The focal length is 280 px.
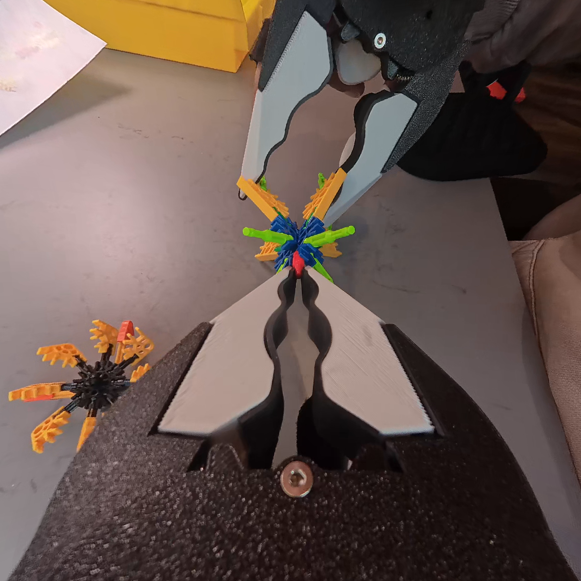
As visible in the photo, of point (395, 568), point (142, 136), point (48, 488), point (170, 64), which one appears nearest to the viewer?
point (395, 568)

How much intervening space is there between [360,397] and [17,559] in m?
0.172

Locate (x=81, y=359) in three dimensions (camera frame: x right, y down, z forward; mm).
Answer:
(-105, 35, 147)

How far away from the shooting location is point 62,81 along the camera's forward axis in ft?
0.926

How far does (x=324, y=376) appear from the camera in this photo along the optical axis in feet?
0.250

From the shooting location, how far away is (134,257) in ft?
0.691

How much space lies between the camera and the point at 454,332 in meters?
0.194

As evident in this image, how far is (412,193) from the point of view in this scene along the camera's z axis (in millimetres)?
266

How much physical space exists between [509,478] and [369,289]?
161 mm

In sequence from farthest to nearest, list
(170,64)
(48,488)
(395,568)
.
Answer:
1. (170,64)
2. (48,488)
3. (395,568)

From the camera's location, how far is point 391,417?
6.5cm

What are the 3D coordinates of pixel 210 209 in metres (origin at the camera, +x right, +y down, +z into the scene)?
(-0.065, -0.066, 0.239)

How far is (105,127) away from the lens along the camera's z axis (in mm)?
284

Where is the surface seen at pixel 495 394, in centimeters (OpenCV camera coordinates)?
(13.1, 6.6, 17.2)

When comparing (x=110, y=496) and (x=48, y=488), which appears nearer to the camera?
(x=110, y=496)

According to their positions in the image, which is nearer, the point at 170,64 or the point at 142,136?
the point at 142,136

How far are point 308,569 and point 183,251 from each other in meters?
0.206

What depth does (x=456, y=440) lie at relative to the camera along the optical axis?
6.0 cm

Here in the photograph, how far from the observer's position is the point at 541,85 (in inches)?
77.69

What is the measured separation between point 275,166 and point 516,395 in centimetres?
26.3

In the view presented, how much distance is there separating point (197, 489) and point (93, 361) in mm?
156

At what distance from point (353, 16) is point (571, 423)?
0.825 ft
